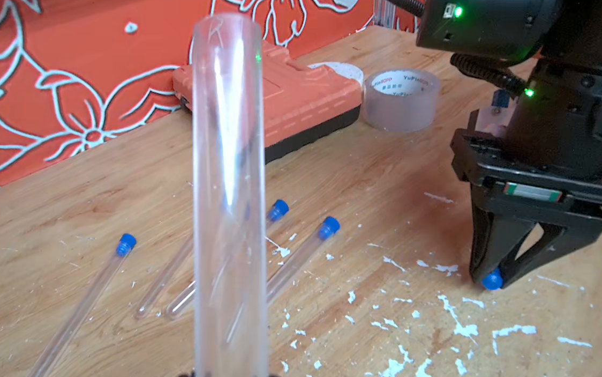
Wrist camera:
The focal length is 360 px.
> From where the camera stands, is the spot at [223, 23] or the spot at [360, 132] closer?
The spot at [223, 23].
> What's the distance between the spot at [387, 215] and the spot at [558, 282]?
5.4 inches.
> Between the spot at [472, 278] and the spot at [387, 215], which is at greater depth?
The spot at [387, 215].
> Tell me if the spot at [558, 282] is beyond 7.7 inches from the camera.
Yes.
> depth check: the spot at [333, 218] vs the spot at [529, 332], which is farther
The spot at [333, 218].
> how far between the spot at [472, 278] and the spot at [529, 332]
1.9 inches.
